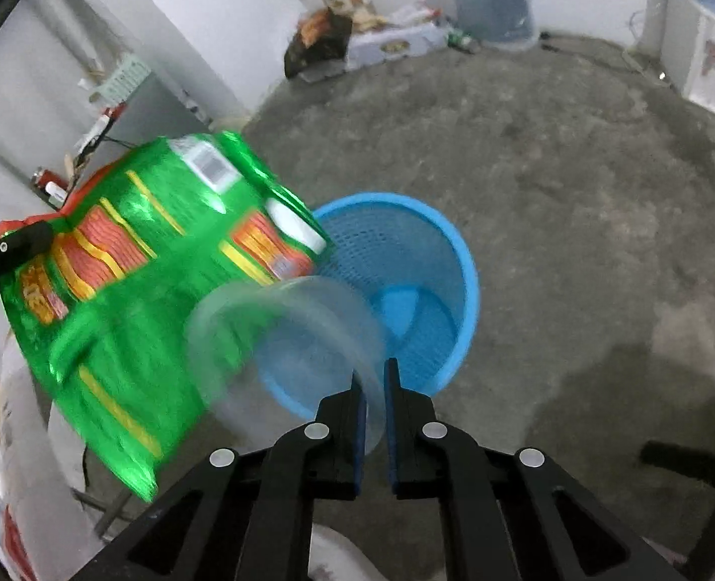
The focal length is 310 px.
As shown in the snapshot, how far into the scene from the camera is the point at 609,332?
0.355m

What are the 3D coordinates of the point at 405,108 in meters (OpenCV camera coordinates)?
(0.115, -0.463, 0.683)

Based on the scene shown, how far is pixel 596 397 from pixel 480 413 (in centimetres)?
18.4

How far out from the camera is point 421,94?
68.6cm

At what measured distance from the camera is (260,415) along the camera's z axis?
0.507 ft

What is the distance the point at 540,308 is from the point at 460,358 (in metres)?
0.269

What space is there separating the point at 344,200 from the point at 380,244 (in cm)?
8.3

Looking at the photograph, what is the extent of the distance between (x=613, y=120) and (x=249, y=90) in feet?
3.932

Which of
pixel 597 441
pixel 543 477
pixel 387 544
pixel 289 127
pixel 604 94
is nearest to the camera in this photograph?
pixel 543 477

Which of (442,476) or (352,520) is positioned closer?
(442,476)

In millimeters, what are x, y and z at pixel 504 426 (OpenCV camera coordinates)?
(208, 195, 376)

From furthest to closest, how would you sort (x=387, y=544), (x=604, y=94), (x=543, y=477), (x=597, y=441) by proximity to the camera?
1. (x=604, y=94)
2. (x=387, y=544)
3. (x=597, y=441)
4. (x=543, y=477)

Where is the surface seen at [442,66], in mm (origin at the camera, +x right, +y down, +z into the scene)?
(236, -664, 711)

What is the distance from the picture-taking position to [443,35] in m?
0.707

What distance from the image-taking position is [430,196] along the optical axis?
0.559 meters

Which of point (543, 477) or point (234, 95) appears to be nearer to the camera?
point (543, 477)

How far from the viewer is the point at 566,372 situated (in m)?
0.366

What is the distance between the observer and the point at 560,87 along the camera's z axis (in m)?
0.543

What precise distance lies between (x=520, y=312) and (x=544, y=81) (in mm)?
657

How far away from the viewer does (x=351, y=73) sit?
0.856 m

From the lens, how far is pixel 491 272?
1.523 feet

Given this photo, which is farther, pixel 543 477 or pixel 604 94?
pixel 604 94

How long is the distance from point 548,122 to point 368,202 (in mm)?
527
